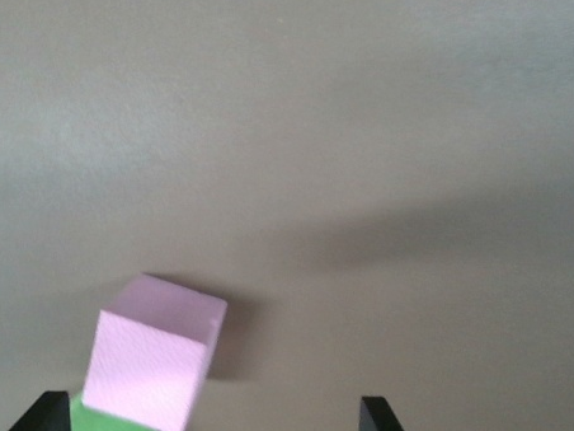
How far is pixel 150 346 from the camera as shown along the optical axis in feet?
0.83

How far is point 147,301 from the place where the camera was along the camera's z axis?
10.92 inches

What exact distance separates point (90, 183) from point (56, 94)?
0.06 m

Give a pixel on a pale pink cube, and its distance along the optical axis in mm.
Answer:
(154, 355), 255 mm

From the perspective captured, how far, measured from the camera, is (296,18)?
0.28 meters

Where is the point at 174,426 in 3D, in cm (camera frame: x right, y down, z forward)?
(-6.2, 11.6, 26.3)

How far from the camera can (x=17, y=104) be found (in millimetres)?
293

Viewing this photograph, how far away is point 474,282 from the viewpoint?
305 mm

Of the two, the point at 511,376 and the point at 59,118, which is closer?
the point at 59,118

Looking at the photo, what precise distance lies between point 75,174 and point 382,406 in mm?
240

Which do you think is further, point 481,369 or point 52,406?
point 481,369

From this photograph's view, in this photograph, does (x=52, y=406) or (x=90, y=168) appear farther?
(x=90, y=168)

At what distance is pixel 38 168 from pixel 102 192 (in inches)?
1.73

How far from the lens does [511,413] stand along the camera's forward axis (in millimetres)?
322

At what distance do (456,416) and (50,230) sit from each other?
291 millimetres

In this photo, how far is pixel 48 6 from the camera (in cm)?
28.1

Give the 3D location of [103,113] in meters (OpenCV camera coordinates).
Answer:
(-0.111, -0.062, 0.292)

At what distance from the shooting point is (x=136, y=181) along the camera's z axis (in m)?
0.30
